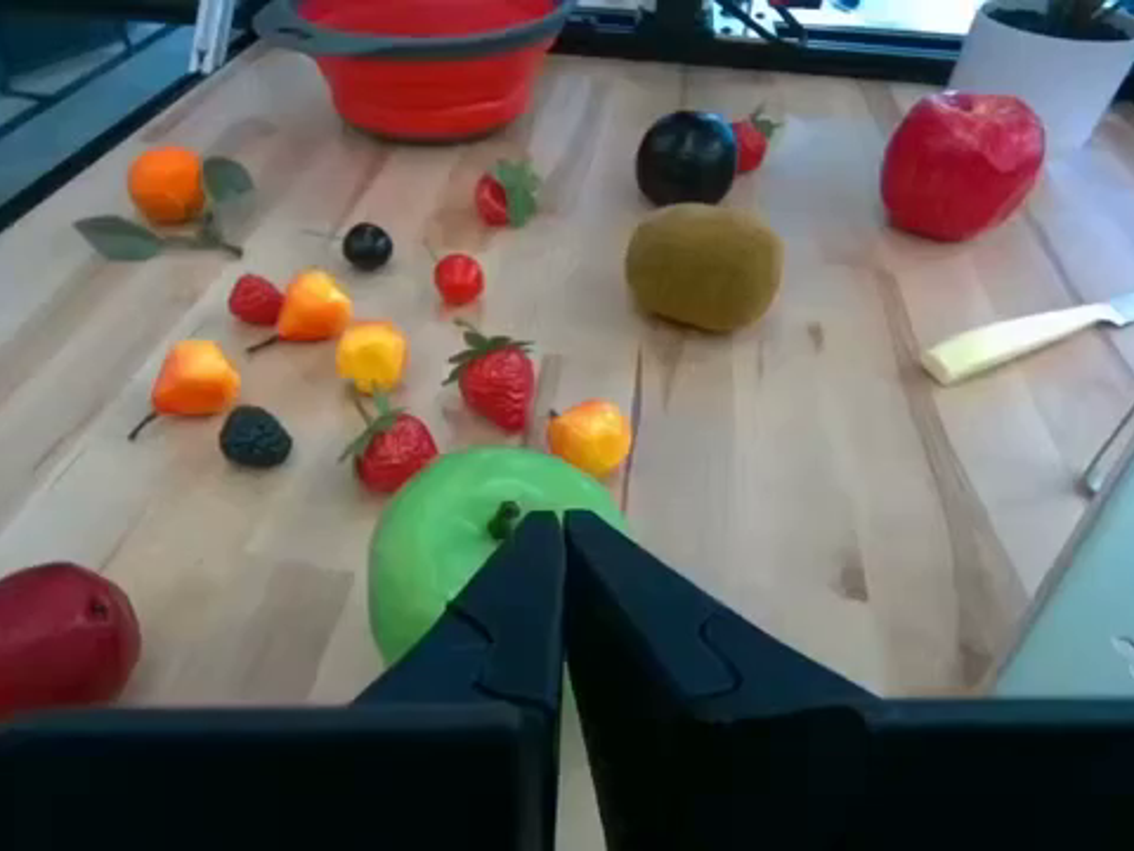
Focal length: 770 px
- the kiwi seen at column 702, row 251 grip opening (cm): 7.0
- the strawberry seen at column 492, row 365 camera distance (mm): 311
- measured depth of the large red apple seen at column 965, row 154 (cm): 39.6
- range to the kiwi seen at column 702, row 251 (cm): 34.9
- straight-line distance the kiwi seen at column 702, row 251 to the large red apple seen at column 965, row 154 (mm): 168
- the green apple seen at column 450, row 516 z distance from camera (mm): 204
